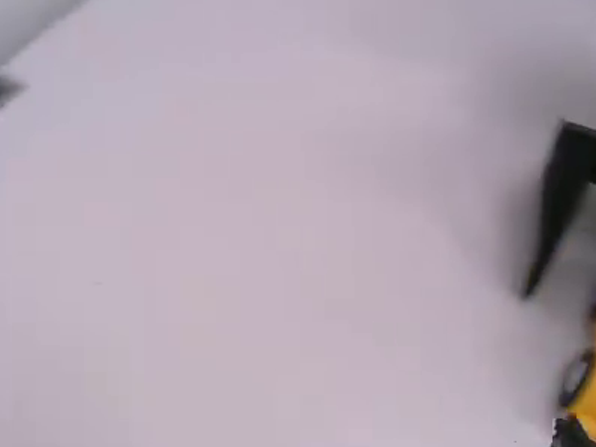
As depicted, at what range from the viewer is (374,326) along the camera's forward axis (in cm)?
27.9

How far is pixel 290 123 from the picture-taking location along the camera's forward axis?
0.365 metres

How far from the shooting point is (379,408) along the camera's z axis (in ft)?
0.833

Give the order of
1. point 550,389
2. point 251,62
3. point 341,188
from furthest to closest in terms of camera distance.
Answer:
point 251,62 → point 341,188 → point 550,389

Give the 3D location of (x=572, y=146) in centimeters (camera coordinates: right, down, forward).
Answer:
(11.9, -3.3, 26.9)

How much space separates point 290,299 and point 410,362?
6.3 cm

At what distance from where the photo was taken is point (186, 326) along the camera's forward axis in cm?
27.6

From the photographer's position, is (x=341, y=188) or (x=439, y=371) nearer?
(x=439, y=371)

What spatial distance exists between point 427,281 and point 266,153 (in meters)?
0.120

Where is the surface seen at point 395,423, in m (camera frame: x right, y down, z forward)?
(0.041, 0.086, 0.250)

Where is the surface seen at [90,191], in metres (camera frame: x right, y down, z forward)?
(-0.119, -0.019, 0.329)

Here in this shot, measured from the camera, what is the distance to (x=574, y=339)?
0.911 ft

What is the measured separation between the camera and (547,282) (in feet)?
0.974

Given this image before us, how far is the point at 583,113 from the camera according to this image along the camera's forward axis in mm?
374

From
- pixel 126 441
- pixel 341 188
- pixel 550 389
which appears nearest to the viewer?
pixel 126 441

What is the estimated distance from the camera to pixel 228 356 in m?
0.267

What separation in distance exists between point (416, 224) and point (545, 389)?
0.334 ft

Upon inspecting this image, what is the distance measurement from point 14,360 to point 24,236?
0.076 m

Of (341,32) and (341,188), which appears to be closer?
(341,188)

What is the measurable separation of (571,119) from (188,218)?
0.776 feet

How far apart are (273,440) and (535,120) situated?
0.249 metres

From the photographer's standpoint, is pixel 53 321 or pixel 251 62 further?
pixel 251 62

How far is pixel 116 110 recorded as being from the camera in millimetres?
373
